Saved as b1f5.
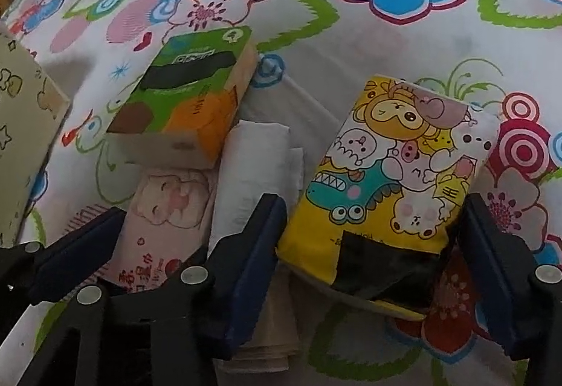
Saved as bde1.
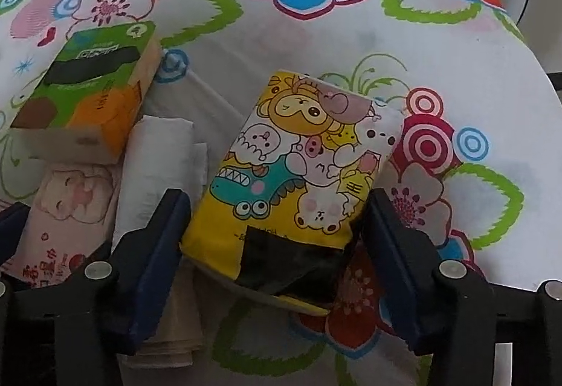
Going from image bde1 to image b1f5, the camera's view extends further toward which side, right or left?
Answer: left
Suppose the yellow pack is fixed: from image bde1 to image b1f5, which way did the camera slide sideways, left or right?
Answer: left
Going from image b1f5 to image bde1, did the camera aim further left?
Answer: no
